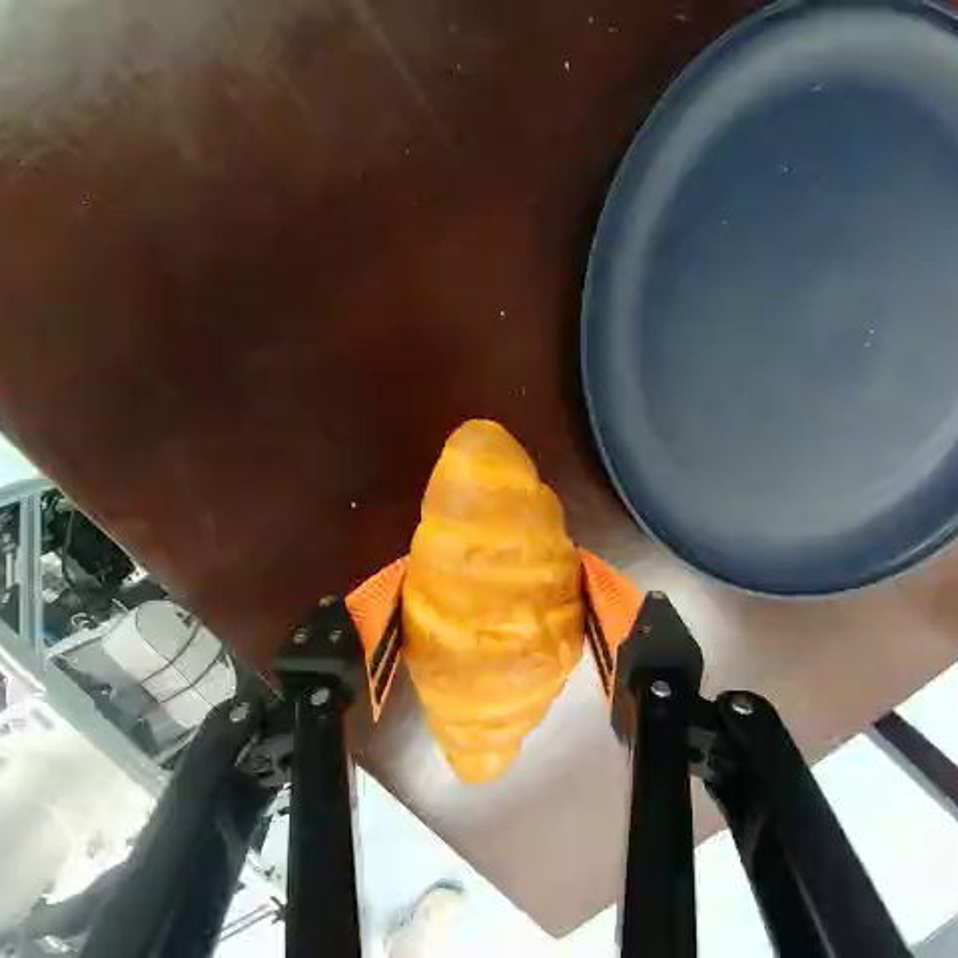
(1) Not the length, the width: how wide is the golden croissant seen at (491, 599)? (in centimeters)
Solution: 6.2
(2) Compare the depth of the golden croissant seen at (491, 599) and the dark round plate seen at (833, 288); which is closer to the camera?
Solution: golden croissant
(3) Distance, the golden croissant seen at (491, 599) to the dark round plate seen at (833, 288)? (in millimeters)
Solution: 218
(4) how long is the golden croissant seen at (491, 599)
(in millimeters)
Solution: 131
